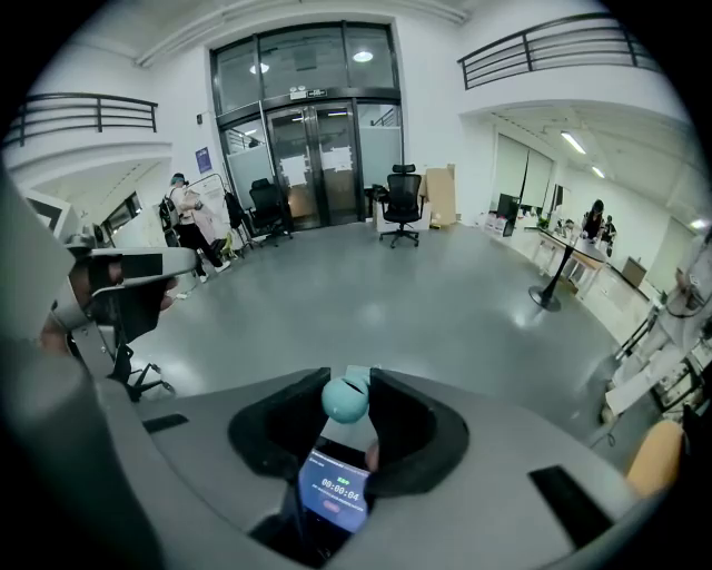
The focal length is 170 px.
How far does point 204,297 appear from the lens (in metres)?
1.881

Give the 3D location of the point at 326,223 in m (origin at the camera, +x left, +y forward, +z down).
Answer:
(0.652, 3.520, -1.357)

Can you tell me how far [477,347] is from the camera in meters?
1.107

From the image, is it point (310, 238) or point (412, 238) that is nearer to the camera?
point (412, 238)

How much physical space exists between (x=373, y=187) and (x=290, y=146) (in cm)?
183.5

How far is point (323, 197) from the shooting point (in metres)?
3.203

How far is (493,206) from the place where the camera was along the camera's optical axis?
3.659 meters

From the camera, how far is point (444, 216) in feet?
10.830

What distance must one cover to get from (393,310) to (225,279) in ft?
8.078

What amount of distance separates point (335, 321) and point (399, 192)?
7.343 feet

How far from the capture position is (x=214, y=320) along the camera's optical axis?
61.32 inches

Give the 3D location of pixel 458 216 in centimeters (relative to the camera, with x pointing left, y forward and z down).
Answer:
(-257.4, 367.0, -172.6)

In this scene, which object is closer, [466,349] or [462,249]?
[466,349]

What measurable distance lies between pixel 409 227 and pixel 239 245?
3159mm

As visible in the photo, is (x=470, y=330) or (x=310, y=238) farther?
(x=310, y=238)

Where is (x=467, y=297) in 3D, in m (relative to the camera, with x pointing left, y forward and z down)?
(-1.157, 1.558, 0.130)

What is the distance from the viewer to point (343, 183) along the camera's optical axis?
10.277 feet

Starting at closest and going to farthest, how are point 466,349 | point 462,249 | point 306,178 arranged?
1. point 466,349
2. point 462,249
3. point 306,178

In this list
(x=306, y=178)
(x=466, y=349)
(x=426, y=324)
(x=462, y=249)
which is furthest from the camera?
(x=306, y=178)

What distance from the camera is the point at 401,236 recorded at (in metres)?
2.817

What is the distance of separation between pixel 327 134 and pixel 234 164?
6.254ft

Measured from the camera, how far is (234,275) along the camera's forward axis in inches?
89.48

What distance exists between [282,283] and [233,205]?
5.981 ft
